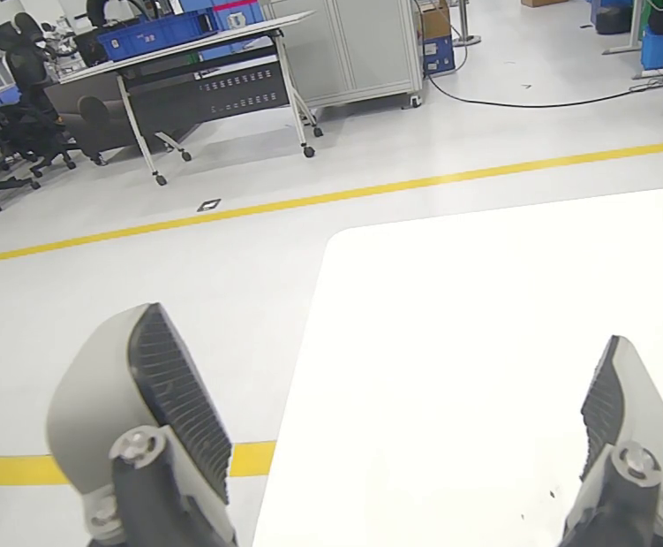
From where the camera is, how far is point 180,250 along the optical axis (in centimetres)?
219.0

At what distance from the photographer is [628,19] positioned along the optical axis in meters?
3.293

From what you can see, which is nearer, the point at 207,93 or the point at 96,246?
the point at 96,246

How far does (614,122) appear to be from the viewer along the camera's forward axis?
6.830 feet

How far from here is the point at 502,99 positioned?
271.7 centimetres

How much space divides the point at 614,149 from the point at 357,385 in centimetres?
213.9

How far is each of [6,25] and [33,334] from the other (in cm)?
278.8

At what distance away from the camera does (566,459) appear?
0.837ft

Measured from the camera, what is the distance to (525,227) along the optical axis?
1.517 ft

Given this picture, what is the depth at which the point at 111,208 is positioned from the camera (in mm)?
2904

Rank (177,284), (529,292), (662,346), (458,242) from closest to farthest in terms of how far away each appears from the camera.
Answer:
(662,346) → (529,292) → (458,242) → (177,284)

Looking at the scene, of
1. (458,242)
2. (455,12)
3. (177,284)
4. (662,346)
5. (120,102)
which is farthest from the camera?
(455,12)

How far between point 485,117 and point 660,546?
2795mm

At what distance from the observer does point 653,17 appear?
2.386m

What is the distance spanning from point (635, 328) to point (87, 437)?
0.381 metres

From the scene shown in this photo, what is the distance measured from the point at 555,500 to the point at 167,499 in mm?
261

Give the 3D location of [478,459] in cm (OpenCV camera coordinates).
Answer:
(10.3, 13.3, 27.7)

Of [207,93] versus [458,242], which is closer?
[458,242]

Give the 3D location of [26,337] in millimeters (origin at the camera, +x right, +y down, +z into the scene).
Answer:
(-1322, 280, 1991)

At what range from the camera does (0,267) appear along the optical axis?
2.665 m

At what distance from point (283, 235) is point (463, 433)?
1779mm

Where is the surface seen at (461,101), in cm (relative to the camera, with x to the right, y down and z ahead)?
(87.4, -116.8, 286.1)

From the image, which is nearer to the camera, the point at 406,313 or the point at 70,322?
the point at 406,313
